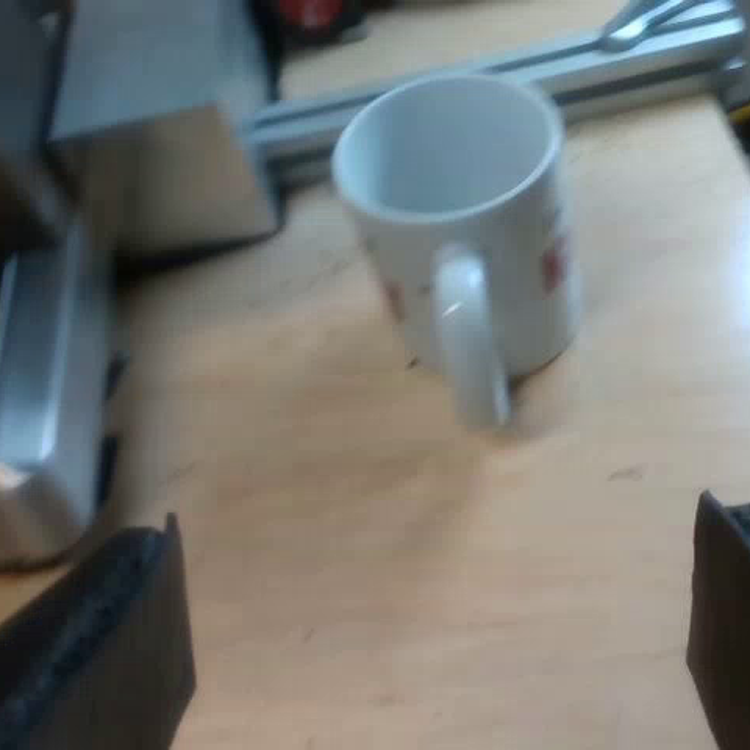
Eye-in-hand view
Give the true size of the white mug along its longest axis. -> approximately 11.7cm
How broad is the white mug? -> approximately 7.0cm
